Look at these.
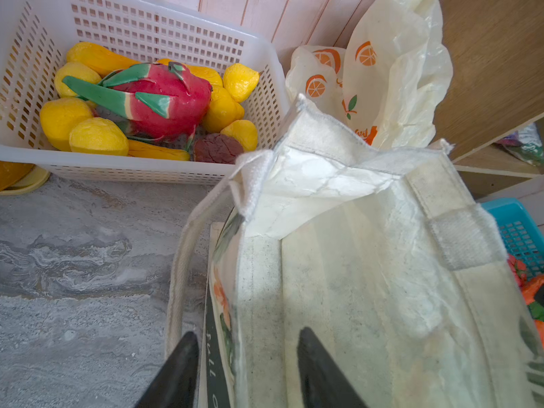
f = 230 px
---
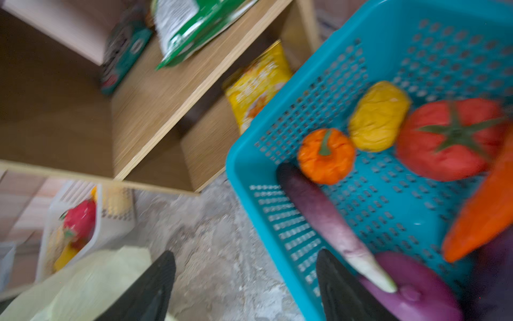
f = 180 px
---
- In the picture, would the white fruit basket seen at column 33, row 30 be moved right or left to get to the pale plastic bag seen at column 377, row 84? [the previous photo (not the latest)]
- Right
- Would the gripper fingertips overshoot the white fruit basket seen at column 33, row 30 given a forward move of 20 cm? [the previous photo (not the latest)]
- No
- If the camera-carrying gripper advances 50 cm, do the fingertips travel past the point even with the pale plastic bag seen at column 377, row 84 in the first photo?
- Yes
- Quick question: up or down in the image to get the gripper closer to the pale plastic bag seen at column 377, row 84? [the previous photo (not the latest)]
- Up
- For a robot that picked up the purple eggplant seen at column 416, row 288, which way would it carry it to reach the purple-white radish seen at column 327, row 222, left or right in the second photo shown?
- Left
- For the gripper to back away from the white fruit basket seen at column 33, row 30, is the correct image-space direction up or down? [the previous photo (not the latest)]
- Down
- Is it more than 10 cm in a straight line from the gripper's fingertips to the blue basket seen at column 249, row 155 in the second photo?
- Yes
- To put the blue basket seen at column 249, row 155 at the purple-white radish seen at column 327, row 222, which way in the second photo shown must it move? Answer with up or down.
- Down
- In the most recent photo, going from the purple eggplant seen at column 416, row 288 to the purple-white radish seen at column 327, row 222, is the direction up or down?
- Up
